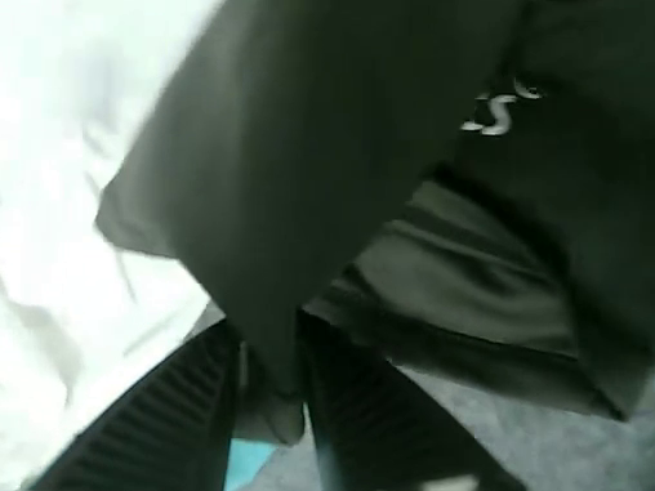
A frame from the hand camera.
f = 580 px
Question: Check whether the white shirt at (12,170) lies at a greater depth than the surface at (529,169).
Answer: yes

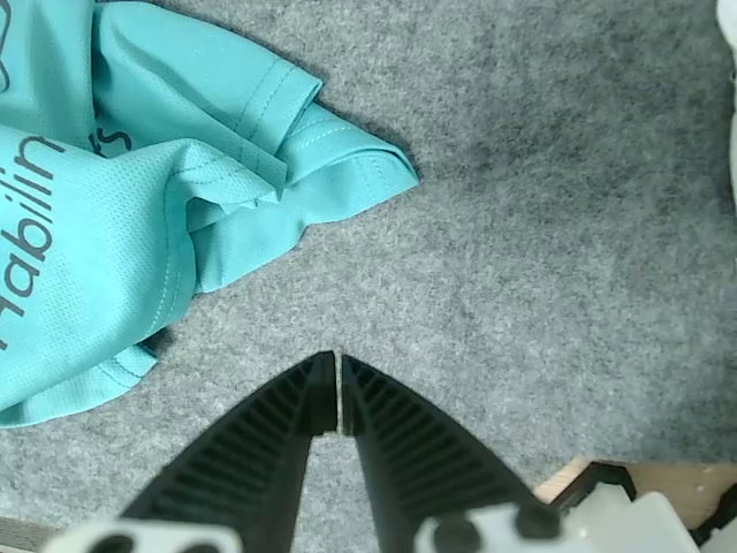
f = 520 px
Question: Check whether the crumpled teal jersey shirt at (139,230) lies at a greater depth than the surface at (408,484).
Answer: yes

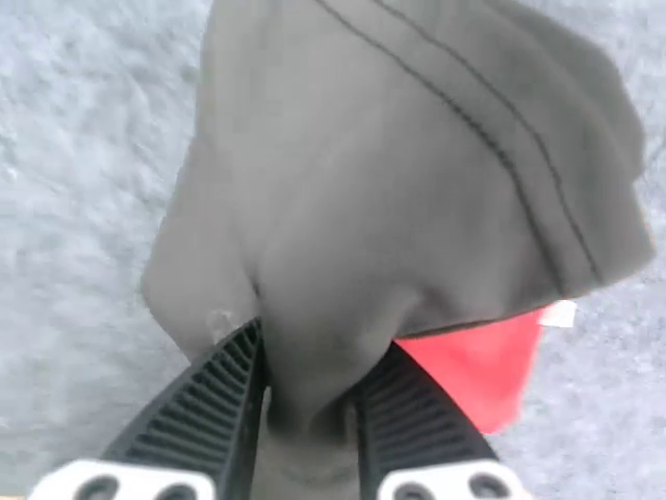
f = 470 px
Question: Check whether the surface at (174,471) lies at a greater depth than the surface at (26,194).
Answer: no

